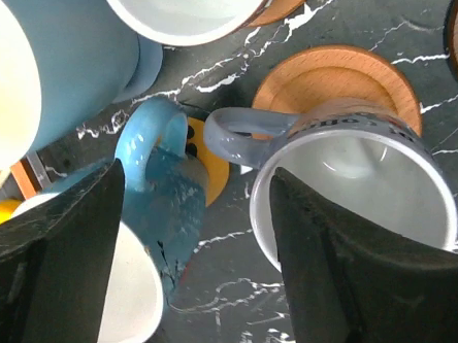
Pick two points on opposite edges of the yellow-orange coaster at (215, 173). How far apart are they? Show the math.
True span ≈ 5.1 cm
Opposite edges: (196, 118), (221, 193)
Apparent span = sqrt((221 - 196)^2 + (193 - 118)^2) = 79 px
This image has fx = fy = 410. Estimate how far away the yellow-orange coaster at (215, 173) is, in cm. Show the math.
Depth = focal length * true span / apparent span = 410 * 5.1 / 79 = 26.5 cm
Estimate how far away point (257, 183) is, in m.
0.148
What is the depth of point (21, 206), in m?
0.178
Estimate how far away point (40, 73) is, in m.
0.153
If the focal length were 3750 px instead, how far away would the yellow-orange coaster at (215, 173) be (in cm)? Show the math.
Depth = focal length * true span / apparent span = 3750 * 5.1 / 79 = 242.1 cm
